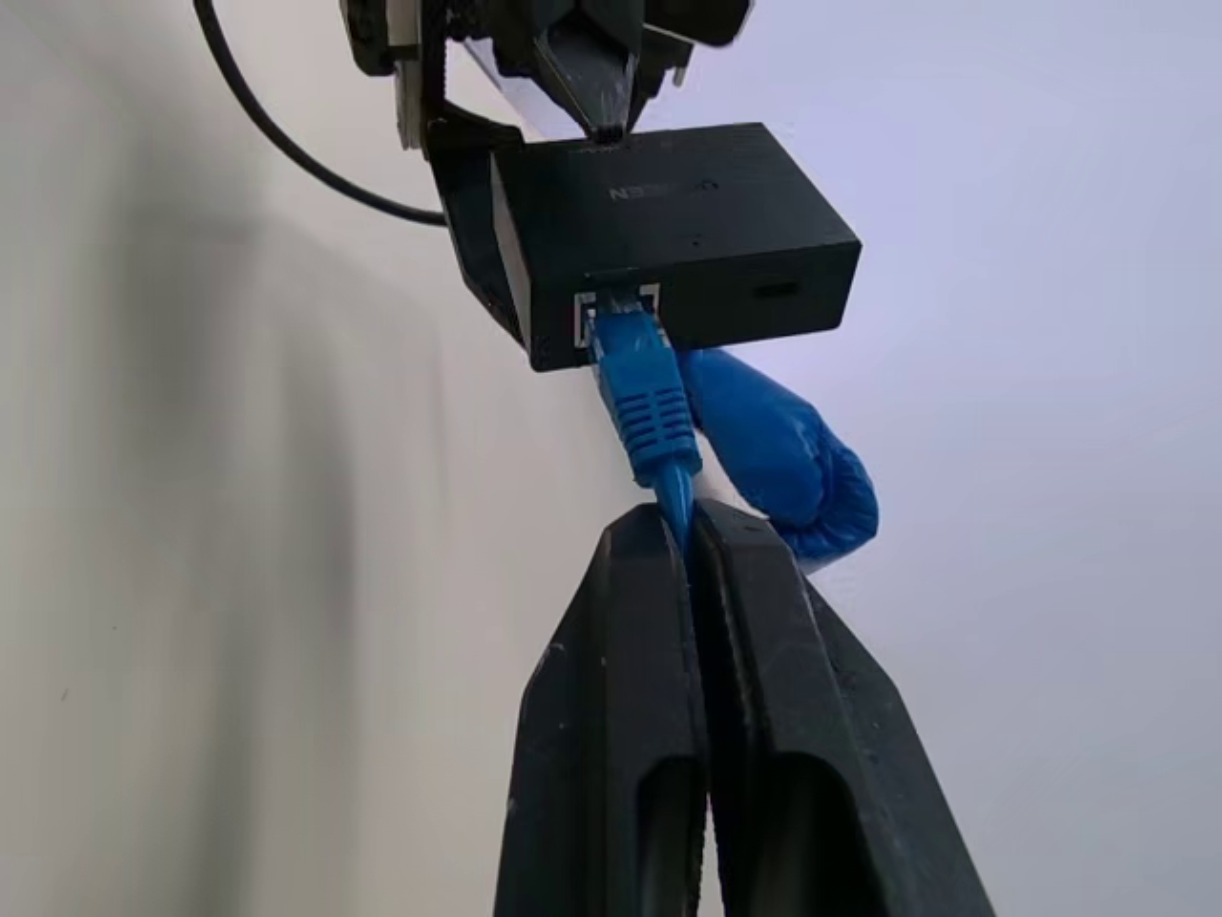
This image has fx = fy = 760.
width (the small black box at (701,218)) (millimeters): 65
